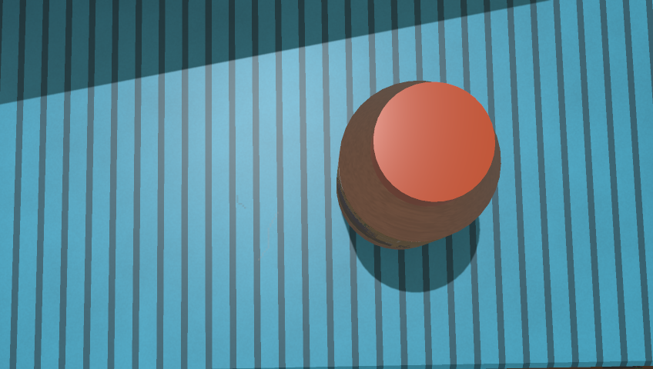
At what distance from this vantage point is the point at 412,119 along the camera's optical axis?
0.653ft

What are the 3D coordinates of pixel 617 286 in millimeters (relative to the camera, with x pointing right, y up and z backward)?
(105, -37, -292)

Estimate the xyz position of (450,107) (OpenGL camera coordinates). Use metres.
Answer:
(0.031, 0.019, -0.199)

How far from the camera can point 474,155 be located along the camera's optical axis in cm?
19.8

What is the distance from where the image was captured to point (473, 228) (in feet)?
0.965

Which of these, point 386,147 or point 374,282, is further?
point 374,282

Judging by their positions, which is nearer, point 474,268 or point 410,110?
point 410,110

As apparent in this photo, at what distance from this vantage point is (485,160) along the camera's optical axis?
198 mm

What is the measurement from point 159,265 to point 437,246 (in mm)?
101

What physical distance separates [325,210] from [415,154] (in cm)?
10.1

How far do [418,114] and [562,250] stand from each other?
0.395 ft

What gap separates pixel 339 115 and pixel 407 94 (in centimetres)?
10.0

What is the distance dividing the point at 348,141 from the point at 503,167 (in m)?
0.093

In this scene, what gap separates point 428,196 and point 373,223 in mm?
32

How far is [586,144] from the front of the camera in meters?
0.298

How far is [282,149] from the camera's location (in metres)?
0.297

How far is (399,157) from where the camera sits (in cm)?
19.8

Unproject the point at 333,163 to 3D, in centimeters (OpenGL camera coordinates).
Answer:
(0.2, 0.8, -29.7)

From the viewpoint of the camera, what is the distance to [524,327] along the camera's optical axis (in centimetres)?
29.0

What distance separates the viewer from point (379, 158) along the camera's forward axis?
19.8 cm

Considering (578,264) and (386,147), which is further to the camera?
(578,264)
